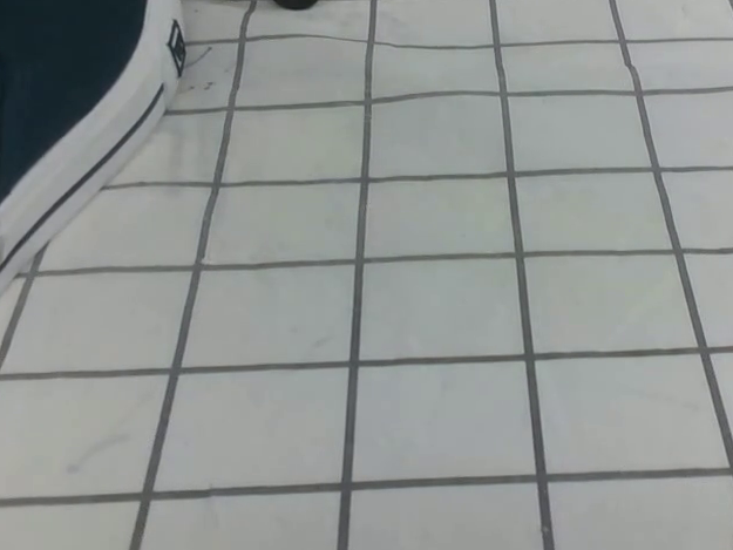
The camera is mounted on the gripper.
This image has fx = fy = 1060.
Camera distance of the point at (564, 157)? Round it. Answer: 38 centimeters.
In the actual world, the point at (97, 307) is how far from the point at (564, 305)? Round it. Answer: It comes to 15 centimeters.
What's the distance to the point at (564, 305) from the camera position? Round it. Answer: That's 33 centimeters.
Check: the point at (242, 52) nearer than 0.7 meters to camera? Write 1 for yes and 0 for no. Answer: 1
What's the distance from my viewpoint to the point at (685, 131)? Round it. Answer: Maybe 39 centimeters.
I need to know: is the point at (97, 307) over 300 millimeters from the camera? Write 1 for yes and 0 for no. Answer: 1
